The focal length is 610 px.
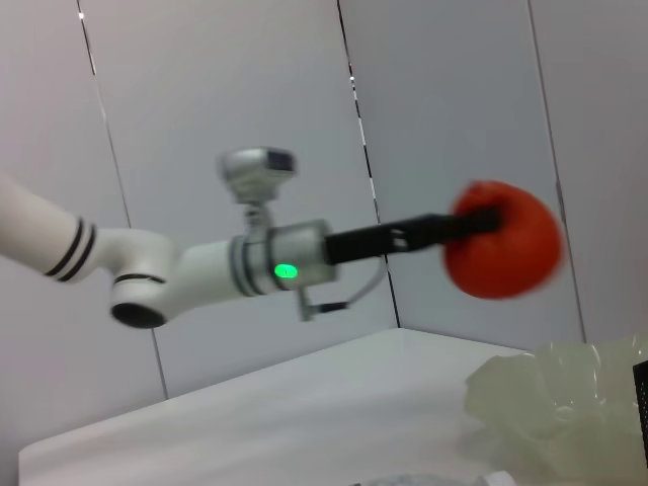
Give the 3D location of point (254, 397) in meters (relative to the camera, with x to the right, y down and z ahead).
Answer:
(-0.102, 0.205, 0.823)

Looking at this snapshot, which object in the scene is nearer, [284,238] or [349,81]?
[284,238]

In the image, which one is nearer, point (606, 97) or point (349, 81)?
point (606, 97)

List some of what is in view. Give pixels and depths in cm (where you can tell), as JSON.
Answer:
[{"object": "grey panelled wall", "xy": [203, 91], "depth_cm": 92.0}, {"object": "orange", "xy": [504, 239]}, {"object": "plate", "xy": [553, 398], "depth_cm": 57.1}]

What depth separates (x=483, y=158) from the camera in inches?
30.83

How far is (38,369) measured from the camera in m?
0.841

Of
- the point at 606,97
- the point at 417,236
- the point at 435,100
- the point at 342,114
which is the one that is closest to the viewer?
the point at 417,236

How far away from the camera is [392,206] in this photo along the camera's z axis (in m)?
1.001

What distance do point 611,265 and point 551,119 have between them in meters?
0.169

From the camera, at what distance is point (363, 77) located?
38.81 inches

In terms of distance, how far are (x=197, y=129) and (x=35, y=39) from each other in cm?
23.9

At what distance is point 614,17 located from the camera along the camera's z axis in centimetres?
57.8

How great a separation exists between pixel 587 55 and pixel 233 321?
613 mm

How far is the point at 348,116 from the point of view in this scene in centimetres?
101.9

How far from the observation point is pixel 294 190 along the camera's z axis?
0.983m

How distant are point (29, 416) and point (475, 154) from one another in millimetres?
689

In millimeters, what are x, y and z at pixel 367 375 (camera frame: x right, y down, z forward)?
(49, 177, 829)

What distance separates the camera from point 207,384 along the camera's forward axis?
94.4 centimetres
